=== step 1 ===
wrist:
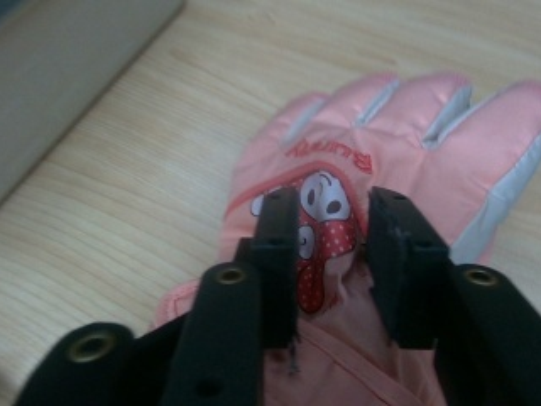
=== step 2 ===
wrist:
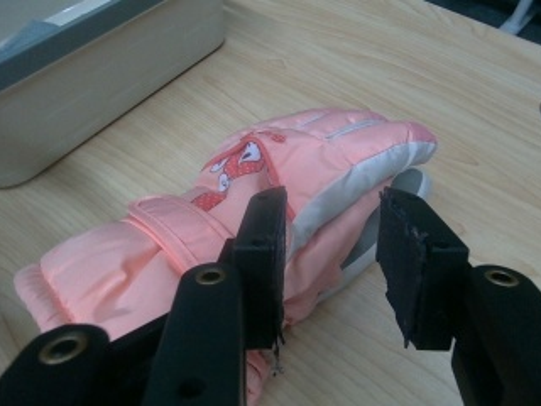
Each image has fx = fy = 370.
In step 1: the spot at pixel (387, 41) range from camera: 24.9 cm
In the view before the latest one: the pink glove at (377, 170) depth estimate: 12.3 cm
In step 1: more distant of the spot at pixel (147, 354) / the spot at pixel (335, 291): The spot at pixel (335, 291)
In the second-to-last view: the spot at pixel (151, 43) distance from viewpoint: 26.2 cm
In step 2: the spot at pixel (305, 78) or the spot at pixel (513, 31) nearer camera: The spot at pixel (305, 78)
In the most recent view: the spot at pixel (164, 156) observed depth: 29.2 cm
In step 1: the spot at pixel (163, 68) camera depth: 25.0 cm
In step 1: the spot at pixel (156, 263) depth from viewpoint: 19.0 cm
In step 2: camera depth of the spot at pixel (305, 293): 17.7 cm
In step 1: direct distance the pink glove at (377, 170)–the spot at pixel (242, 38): 18.0 cm
